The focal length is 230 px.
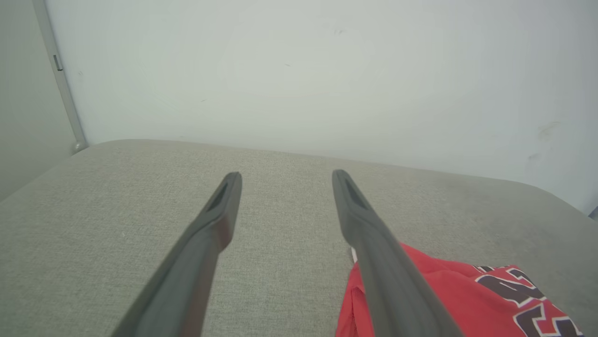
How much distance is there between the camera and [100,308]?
0.615 ft

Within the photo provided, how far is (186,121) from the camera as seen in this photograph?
64.3 cm

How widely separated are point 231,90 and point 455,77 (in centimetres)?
59.4

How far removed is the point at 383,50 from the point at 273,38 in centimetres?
27.1

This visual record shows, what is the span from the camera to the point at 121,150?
42.4cm

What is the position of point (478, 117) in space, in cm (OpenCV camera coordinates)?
(52.7, -12.6, 65.9)

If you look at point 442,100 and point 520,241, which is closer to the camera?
point 520,241

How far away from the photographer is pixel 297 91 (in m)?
0.606

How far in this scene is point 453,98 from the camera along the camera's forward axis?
0.626 metres

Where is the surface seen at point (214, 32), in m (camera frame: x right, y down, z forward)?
(-0.196, -0.301, 0.533)

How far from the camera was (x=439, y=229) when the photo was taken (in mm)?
339

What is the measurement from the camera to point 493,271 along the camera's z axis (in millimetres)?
267

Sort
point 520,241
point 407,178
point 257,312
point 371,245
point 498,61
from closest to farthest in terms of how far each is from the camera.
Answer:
point 371,245 < point 257,312 < point 520,241 < point 407,178 < point 498,61

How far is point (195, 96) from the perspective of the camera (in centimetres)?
60.8

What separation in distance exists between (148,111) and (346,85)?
54.2 centimetres

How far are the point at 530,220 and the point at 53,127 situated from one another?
3.535ft

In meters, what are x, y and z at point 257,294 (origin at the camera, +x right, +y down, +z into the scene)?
(-0.040, 0.129, 0.220)

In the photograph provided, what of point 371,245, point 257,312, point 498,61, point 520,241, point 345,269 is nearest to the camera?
point 371,245

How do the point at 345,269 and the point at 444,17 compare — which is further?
the point at 444,17

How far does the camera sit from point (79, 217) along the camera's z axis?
0.880ft

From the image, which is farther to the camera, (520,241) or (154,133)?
(154,133)

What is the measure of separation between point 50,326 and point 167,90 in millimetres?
553

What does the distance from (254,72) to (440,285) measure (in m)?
0.558
